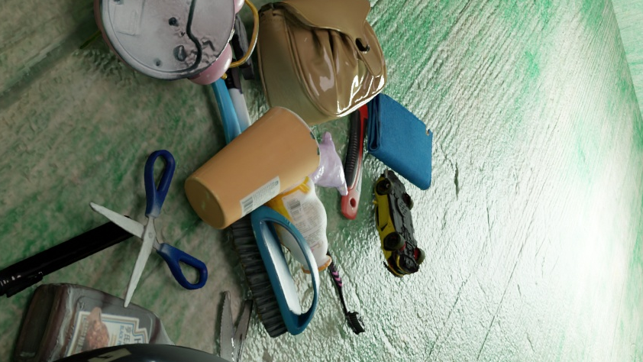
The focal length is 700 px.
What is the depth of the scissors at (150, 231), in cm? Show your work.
Opposite edges: (155, 150), (196, 289)
Actual size across the line of sight ≈ 12.6 cm
Size in the image = √((196 - 155)² + (289 - 150)²) = 145 px
Distance = focal length × actual size / size in the image = 700 × 12.6 / 145 = 60.8 cm
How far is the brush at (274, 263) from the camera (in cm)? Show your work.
Opposite edges: (255, 209), (302, 332)
Actual size across the line of sight ≈ 13.4 cm
Size in the image = √((302 - 255)² + (332 - 209)²) = 132 px
Distance = focal length × actual size / size in the image = 700 × 13.4 / 132 = 71.1 cm
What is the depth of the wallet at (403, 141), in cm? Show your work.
Opposite edges: (378, 94), (427, 189)
Actual size across the line of sight ≈ 14.9 cm
Size in the image = √((427 - 378)² + (189 - 94)²) = 107 px
Distance = focal length × actual size / size in the image = 700 × 14.9 / 107 = 97.5 cm
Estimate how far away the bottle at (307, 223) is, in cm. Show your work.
Opposite edges: (287, 190), (323, 269)
Actual size across the line of sight ≈ 9.4 cm
Size in the image = √((323 - 287)² + (269 - 190)²) = 87 px
Distance = focal length × actual size / size in the image = 700 × 9.4 / 87 = 75.6 cm
